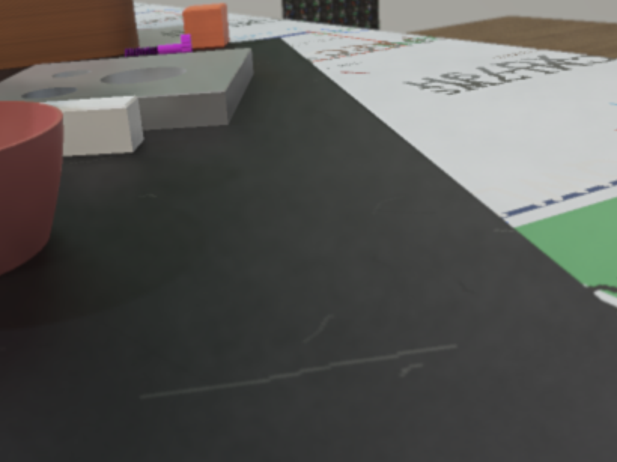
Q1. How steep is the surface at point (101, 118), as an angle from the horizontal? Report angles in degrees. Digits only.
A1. 90

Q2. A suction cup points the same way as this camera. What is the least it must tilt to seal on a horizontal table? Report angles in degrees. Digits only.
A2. 69

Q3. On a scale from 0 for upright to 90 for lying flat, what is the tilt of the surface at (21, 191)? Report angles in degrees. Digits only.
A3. 15

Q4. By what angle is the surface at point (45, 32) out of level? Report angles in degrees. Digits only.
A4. 90

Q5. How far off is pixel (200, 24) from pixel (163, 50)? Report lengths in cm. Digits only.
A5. 5

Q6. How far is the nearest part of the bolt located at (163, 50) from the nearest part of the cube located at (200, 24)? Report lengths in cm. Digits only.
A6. 4

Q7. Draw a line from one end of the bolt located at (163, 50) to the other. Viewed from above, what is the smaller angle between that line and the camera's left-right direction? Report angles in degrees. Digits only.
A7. 6

